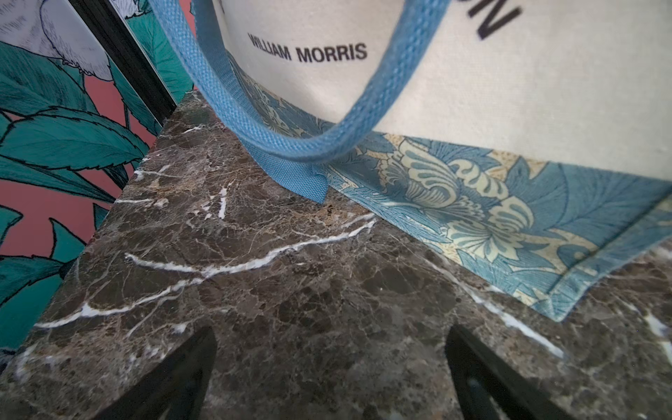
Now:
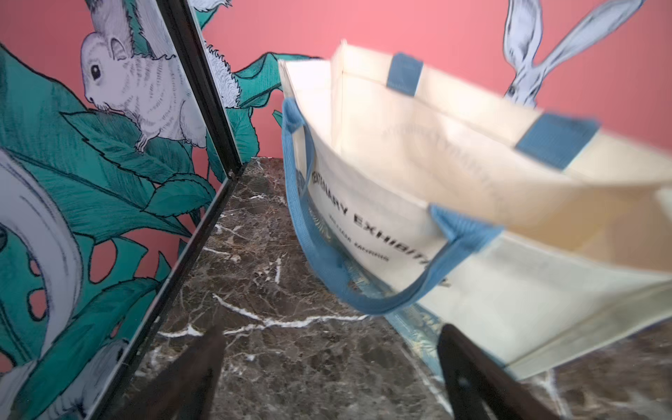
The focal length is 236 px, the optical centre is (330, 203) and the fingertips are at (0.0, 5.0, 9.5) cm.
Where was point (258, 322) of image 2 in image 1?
[193, 276]
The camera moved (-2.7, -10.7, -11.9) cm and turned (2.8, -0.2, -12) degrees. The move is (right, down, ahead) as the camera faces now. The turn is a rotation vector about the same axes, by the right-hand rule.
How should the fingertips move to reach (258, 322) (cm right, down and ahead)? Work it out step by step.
In image 1: (193, 276)
Lens distortion: small
With the camera's turn undone = (193, 276) rotated by (-2.8, 0.2, 12) degrees = (179, 258)
Parallax in x = 179 − 258 = -79 px
Pixels from centre = 179 − 330 = -151 px
Depth = (focal length × move right − pixels from centre × move ahead) ÷ parallax = (236 × (-2.7) − (-151) × (-11.9)) ÷ (-79) = (-637.2 − 1796.9) ÷ (-79) = -2434.1 ÷ (-79) = 30.8 cm
Right of the camera ≈ -9.4 cm
Down from the camera ≈ 14.7 cm
Offset = (right, down, depth) − fingertips = (-9.4, 14.7, 30.8) − (0.0, 5.0, 9.5) = (-9.4, 9.7, 21.3) cm
Between the fingers? no
